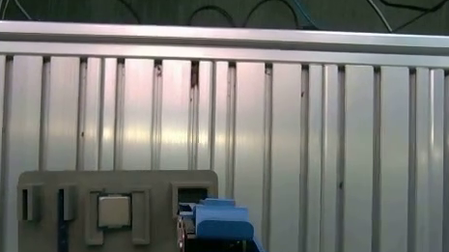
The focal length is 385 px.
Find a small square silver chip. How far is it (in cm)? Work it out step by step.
Position in the image: (114, 210)
Edges: (114, 194), (114, 228)
Span in pixels = 228 - 194 = 34 px
Physical span: about 3.4 cm
Distance = focal length * physical span / span in pixels = 385 * 3.4 / 34 = 38.5 cm
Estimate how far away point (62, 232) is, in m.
0.380
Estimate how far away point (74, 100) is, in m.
0.410
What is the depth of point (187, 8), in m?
1.260
